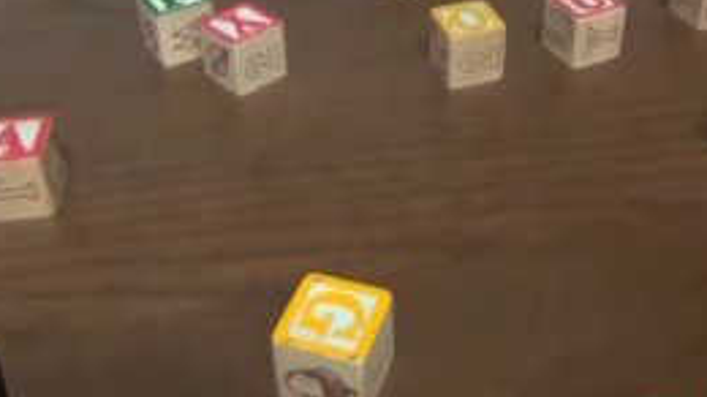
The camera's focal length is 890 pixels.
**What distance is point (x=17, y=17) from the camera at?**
501 mm.

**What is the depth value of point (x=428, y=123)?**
410 mm.

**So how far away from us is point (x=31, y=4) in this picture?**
514 mm.

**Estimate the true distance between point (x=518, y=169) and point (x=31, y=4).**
306 mm.

